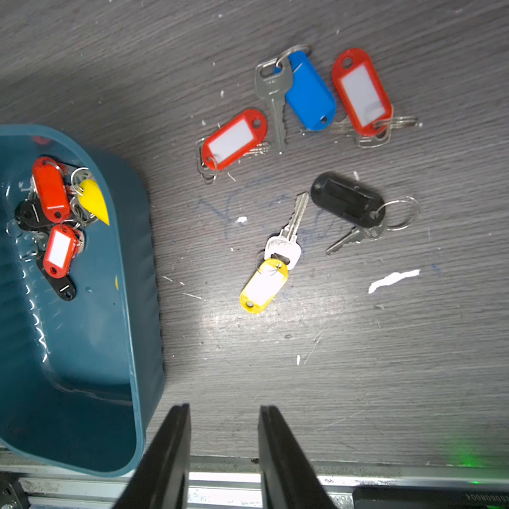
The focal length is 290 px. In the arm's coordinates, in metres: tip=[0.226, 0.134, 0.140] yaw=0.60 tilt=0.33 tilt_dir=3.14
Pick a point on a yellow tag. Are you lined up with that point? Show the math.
Yellow tag: at (268, 280)
Going straight down, the gripper lands at: (281, 280)
Offset right in the image ≈ -0.010 m
Offset up in the image ≈ 0.000 m
Image right, in the arm's axes = (cos(yaw), sin(yaw)) = (cos(0.60), sin(0.60)) = (0.825, 0.565)
Image up, in the arm's axes = (-sin(yaw), cos(yaw)) = (-0.565, 0.825)
Move = offset right × image right + offset up × image up = -0.010 × (0.825, 0.565) + 0.000 × (-0.565, 0.825) = (-0.008, -0.006) m
Goal = tip + move = (0.226, 0.134) + (-0.008, -0.006) = (0.218, 0.128) m
Distance to move = √((-0.008)² + (-0.006)²) = 0.010 m
Lined up (within 0.02 m)? 0.010 < 0.02, so yes
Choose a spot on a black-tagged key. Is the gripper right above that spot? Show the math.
Black-tagged key: at (339, 195)
Going straight down, the gripper lands at: (281, 280)
Offset right in the image ≈ 0.035 m
Offset up in the image ≈ 0.060 m
Image right, in the arm's axes = (cos(yaw), sin(yaw)) = (cos(0.60), sin(0.60)) = (0.825, 0.565)
Image up, in the arm's axes = (-sin(yaw), cos(yaw)) = (-0.565, 0.825)
Move = offset right × image right + offset up × image up = 0.035 × (0.825, 0.565) + 0.060 × (-0.565, 0.825) = (-0.005, 0.069) m
Goal = tip + move = (0.226, 0.134) + (-0.005, 0.069) = (0.221, 0.203) m
Distance to move = √((-0.005)² + 0.069²) = 0.069 m
Lined up (within 0.02 m)? 0.069 ≥ 0.02, so no
